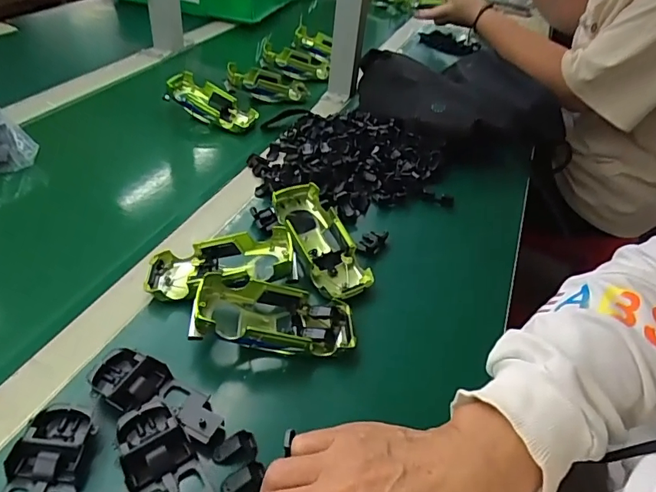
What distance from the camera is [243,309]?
40.5 cm

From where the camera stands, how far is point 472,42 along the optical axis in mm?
1054

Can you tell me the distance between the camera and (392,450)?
0.879 feet

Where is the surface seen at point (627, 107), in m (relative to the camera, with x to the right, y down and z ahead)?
(0.513, -0.238, 0.810)

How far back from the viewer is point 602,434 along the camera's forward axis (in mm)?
279

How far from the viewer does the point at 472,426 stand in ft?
0.91

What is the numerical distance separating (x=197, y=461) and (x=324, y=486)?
10.7 cm

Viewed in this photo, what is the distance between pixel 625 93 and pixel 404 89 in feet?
1.31

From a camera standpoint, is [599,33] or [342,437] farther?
[599,33]

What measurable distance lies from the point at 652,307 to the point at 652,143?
2.583ft

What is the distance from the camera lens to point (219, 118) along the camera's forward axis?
2.263ft

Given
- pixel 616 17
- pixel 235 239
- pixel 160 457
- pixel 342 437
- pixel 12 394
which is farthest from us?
pixel 616 17

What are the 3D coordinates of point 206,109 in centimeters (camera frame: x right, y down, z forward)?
(-18.0, -20.1, 69.5)

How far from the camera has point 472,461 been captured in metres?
0.26

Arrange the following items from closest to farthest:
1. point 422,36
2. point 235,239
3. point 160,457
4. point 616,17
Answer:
1. point 160,457
2. point 235,239
3. point 616,17
4. point 422,36

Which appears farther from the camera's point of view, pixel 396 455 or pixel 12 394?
pixel 12 394

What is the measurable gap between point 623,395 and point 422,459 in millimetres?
139

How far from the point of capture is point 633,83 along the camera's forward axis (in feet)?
2.62

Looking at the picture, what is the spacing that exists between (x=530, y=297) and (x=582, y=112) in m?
0.44

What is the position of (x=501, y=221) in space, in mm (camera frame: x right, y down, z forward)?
(210, -30, 575)

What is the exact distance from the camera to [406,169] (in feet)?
2.03

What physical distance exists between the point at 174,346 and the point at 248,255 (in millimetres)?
105

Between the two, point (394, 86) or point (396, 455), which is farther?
point (394, 86)
